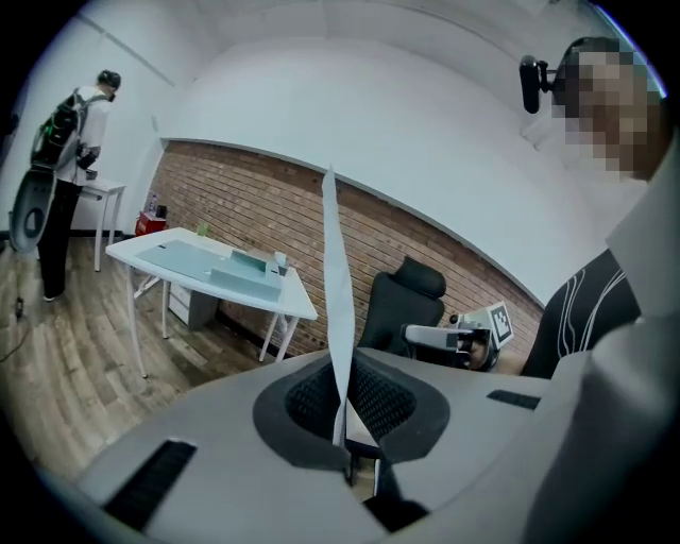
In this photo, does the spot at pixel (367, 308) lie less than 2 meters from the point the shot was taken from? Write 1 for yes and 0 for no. 1
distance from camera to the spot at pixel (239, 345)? ~1.059 meters.
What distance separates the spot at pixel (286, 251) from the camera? ~1.063 meters.
